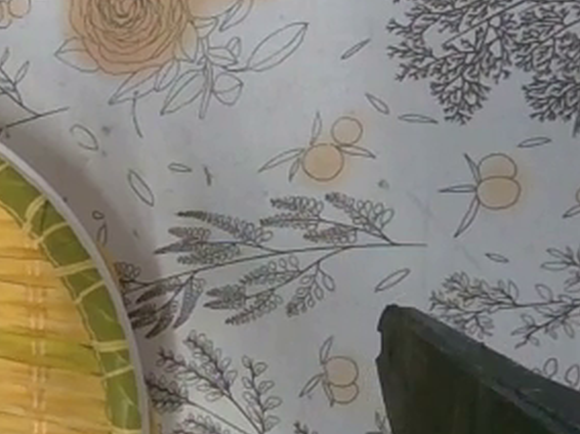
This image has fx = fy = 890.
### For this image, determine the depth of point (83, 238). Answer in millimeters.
231 millimeters

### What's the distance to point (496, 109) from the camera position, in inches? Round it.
10 inches

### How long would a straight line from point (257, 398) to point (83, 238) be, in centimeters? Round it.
7 centimeters

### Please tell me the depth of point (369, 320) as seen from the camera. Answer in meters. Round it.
0.26 meters

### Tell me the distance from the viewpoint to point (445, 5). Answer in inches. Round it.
10 inches

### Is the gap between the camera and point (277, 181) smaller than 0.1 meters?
No

